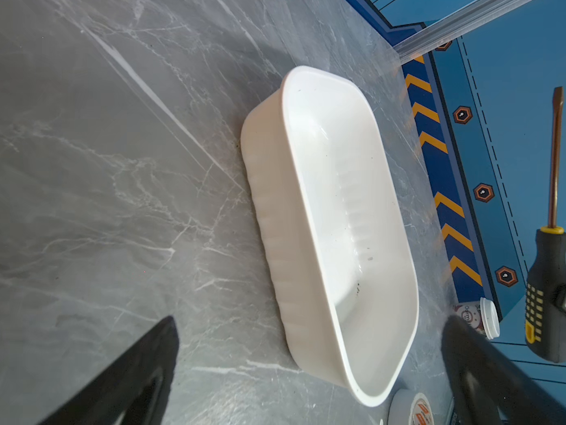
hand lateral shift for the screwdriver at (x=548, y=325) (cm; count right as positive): 18.2
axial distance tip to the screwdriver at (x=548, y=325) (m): 0.076
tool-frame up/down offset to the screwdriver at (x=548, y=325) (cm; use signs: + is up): -10.2
